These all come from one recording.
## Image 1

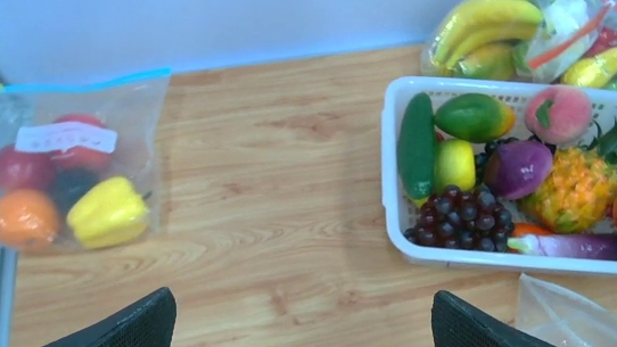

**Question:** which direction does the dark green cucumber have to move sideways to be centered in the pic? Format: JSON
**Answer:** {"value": "left"}

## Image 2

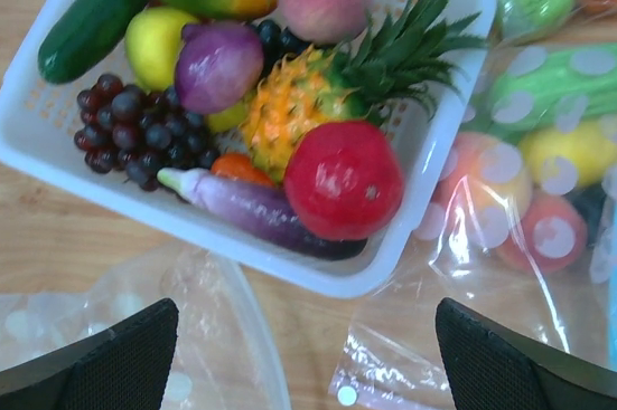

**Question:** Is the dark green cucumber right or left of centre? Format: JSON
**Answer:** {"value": "left"}

